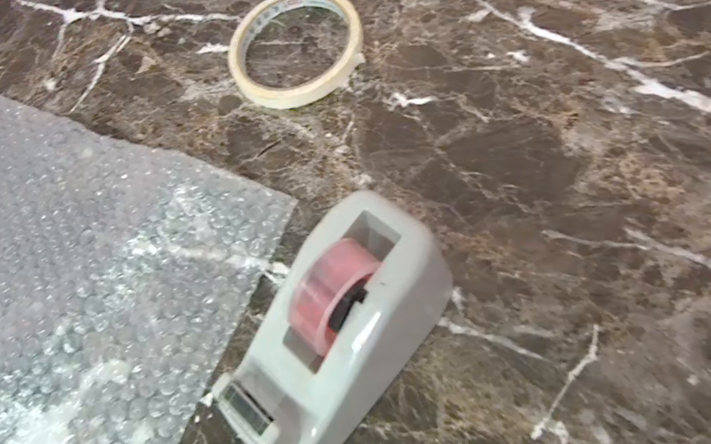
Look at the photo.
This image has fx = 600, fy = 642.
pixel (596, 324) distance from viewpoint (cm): 28
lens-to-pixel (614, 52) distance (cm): 34
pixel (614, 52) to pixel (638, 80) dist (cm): 2
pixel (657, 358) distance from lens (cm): 27
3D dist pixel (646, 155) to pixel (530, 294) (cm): 9
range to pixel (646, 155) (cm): 31
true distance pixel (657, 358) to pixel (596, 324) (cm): 3
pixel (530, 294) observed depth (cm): 29
